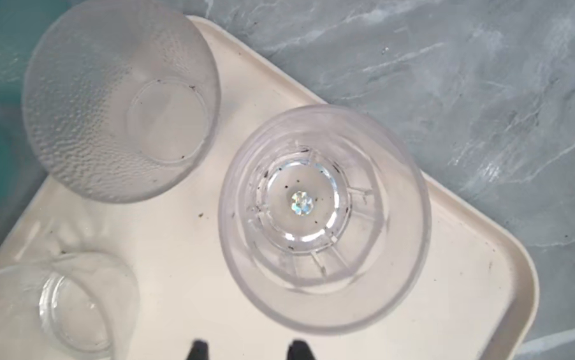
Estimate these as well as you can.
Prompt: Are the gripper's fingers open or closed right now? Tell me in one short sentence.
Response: The gripper is open.

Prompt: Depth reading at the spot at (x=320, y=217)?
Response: Roughly 10.3 inches.

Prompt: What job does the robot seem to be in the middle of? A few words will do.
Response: Handling cups on a tray

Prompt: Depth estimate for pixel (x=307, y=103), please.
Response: Roughly 10.2 inches.

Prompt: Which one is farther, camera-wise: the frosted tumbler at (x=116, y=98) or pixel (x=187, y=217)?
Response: Pixel (x=187, y=217).

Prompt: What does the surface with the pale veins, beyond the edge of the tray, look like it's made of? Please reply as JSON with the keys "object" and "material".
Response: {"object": "veined grey surface", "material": "marble or a marble-look material"}

